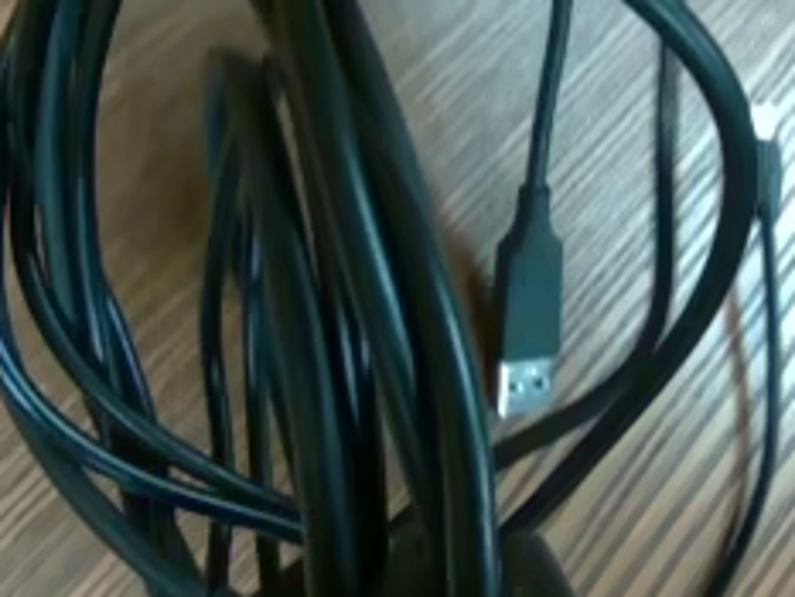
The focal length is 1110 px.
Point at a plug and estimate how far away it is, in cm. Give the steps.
Position in the image: (530, 254)
Edges: (528, 185), (528, 414)
Span in the image = 414 − 185 = 229 px
True span ≈ 4.8 cm
Distance = focal length × true span ÷ span in the image = 1110 × 4.8 ÷ 229 = 23.3 cm
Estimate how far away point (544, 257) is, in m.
0.233
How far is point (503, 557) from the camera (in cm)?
8.4
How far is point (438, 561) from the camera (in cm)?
8.0
